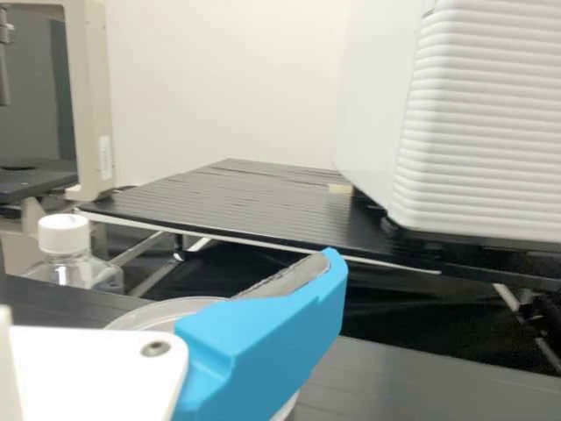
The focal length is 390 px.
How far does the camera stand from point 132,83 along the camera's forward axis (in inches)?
47.99

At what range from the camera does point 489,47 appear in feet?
0.869

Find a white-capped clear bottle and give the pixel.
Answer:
[74, 267]

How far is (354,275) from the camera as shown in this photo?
28.57 inches

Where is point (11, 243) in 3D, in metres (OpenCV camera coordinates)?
(-0.281, 0.035, 0.415)

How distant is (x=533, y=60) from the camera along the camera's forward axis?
0.265 m

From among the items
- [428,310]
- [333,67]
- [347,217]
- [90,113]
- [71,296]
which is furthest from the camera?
[333,67]

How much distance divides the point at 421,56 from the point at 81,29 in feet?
1.025

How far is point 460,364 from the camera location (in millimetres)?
205

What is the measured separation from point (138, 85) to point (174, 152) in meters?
0.226

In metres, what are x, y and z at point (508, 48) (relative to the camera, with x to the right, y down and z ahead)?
(0.152, -0.107, 0.264)

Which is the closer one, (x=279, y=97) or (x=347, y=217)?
(x=347, y=217)

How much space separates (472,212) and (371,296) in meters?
0.385

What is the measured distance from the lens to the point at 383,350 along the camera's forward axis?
0.694ft

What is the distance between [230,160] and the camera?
936mm

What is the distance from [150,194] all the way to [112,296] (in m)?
0.292

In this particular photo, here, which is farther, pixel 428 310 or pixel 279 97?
pixel 279 97

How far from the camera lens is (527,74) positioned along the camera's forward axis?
0.268m
